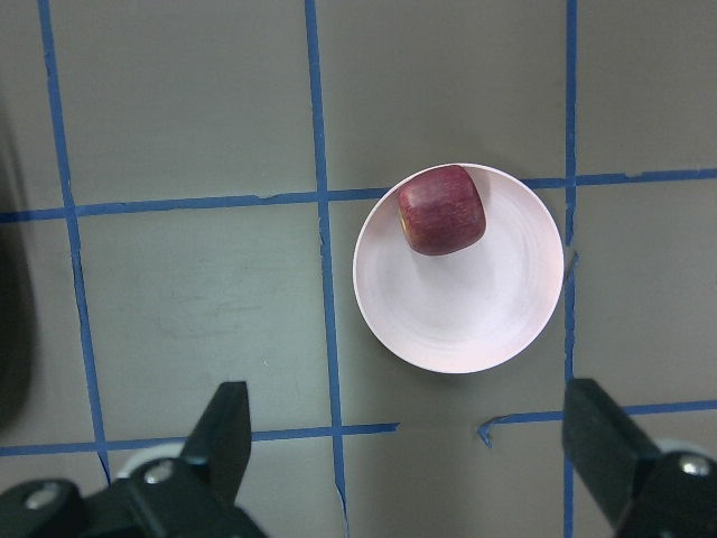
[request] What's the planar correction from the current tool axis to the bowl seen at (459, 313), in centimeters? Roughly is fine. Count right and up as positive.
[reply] [+7, -8]
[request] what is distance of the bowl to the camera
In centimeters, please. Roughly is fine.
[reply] 51
